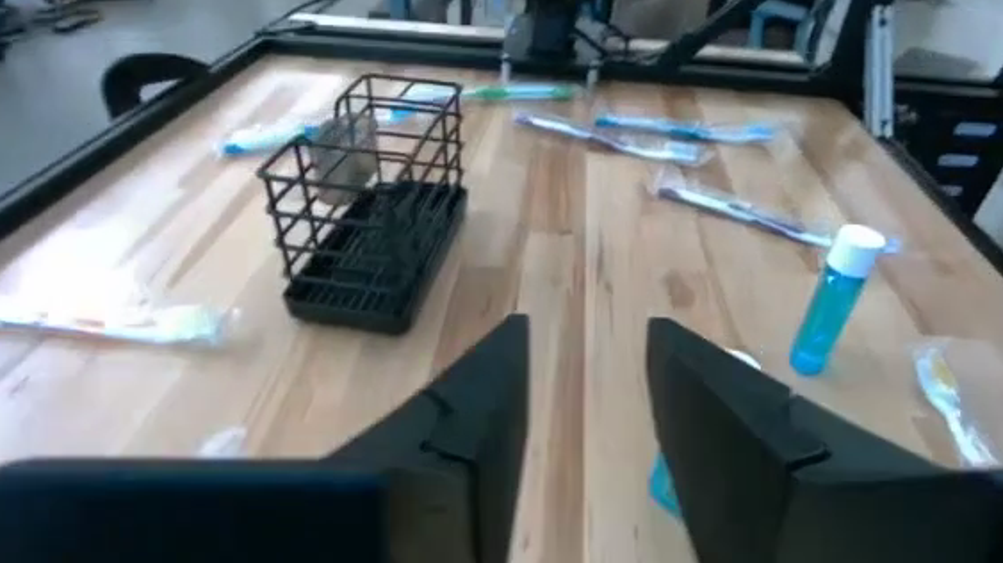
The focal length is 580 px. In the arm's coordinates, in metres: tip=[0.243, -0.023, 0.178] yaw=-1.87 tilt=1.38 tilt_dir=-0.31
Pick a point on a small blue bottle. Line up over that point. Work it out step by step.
Small blue bottle: at (859, 243)
Going straight down, the gripper lands: below the picture
Offset right in the picture ≈ 0.159 m
Offset up in the picture ≈ 0.172 m
Picture right, in the arm's axes = (cos(yaw), sin(yaw)) = (cos(-1.87), sin(-1.87)) = (-0.295, -0.956)
Picture up, in the arm's axes = (-sin(yaw), cos(yaw)) = (0.956, -0.295)
Move = offset right × picture right + offset up × picture up = 0.159 × (-0.295, -0.956) + 0.172 × (0.956, -0.295) = (0.118, -0.203) m
New position = tip + move = (0.243, -0.023) + (0.118, -0.203) = (0.361, -0.226) m
Distance to move = √(0.118² + (-0.203)²) = 0.235 m
Already lined up (within 0.02 m)? 0.235 ≥ 0.02, so no
